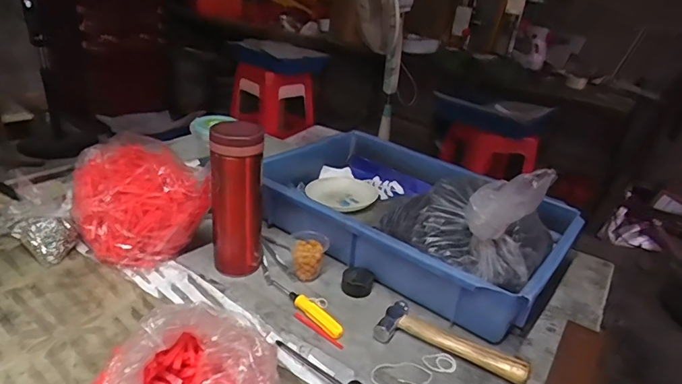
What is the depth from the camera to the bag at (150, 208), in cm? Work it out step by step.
Edges: (72, 199), (210, 199)
True size parallel to the image plane ~ 18.1 cm
Size in pixels = 210 - 72 = 138 px
Focal length ~ 450 px
Depth = focal length * true size / size in pixels = 450 * 18.1 / 138 = 59.0 cm
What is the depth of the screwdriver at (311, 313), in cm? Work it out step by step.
Edges: (273, 280), (340, 337)
True size parallel to the image plane ~ 10.3 cm
Size in pixels = sqrt((340 - 273)**2 + (337 - 280)**2) = 88 px
Depth = focal length * true size / size in pixels = 450 * 10.3 / 88 = 52.7 cm
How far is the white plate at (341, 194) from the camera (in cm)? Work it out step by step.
Edges: (308, 183), (373, 202)
True size parallel to the image plane ~ 11.7 cm
Size in pixels = sqrt((373 - 308)**2 + (202 - 183)**2) = 68 px
Depth = focal length * true size / size in pixels = 450 * 11.7 / 68 = 77.4 cm
